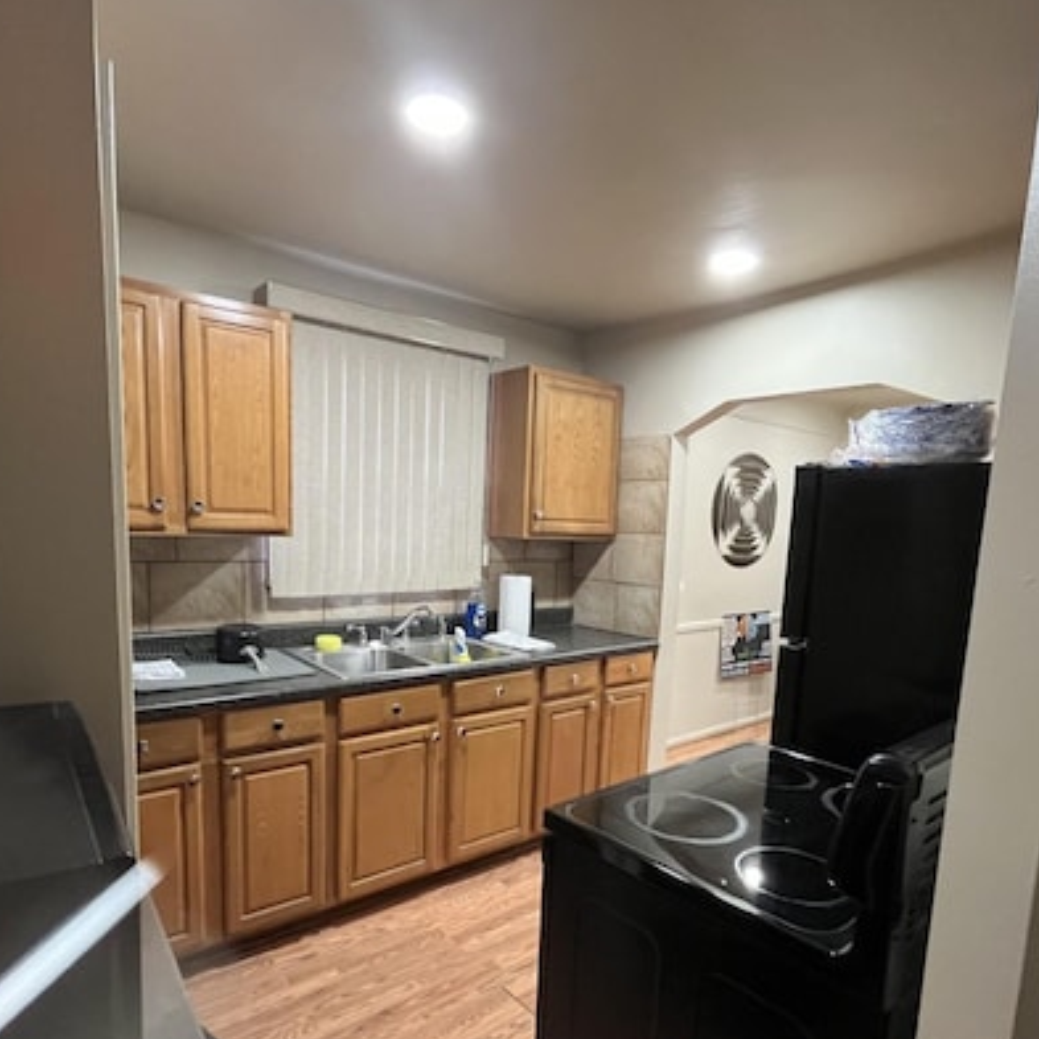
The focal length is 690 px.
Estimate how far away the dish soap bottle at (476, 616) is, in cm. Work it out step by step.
Opposite edges: (475, 588), (475, 639)
Physical size ≈ 24.4 cm
Apparent size = 639 - 588 = 51 px
Depth = focal length · physical size / apparent size = 690 · 24.4 / 51 = 330.1 cm
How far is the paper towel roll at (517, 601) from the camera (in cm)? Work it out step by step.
Opposite edges: (516, 573), (516, 636)
Physical size ≈ 30.5 cm
Apparent size = 636 - 573 = 63 px
Depth = focal length · physical size / apparent size = 690 · 30.5 / 63 = 334.0 cm
